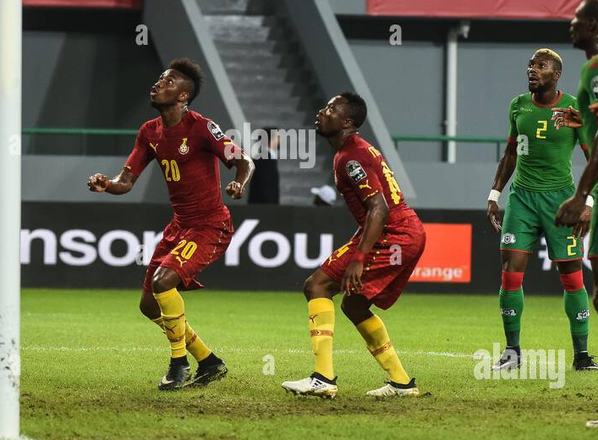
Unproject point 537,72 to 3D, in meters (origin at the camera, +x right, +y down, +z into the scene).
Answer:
(1.72, -1.06, 10.00)

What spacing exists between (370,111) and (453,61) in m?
4.10

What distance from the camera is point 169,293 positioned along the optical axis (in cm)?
847

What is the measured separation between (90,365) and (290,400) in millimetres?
2103

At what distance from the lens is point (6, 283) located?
6388 mm

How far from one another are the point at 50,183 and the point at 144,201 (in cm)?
148

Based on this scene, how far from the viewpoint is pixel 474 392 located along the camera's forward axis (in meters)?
8.72

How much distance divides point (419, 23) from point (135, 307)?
9.17 meters

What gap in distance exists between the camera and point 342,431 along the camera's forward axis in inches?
278

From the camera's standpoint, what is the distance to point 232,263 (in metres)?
17.0

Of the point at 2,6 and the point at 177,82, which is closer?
the point at 2,6

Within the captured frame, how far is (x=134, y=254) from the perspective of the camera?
16.7 meters

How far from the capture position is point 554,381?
926 centimetres

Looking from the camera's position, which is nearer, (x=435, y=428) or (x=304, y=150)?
(x=435, y=428)

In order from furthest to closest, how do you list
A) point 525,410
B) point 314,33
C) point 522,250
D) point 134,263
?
point 314,33 → point 134,263 → point 522,250 → point 525,410

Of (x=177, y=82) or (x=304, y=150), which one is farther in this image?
(x=304, y=150)

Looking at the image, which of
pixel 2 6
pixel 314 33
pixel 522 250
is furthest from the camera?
pixel 314 33

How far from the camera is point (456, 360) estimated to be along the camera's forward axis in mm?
10526

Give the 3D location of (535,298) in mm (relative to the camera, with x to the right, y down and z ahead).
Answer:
(2918, 963, 17188)

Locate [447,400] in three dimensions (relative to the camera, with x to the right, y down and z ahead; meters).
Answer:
(0.88, 1.07, 8.29)

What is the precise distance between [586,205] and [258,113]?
12992mm

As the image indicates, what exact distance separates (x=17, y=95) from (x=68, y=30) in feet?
50.4

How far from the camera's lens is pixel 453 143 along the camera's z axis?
21783 millimetres
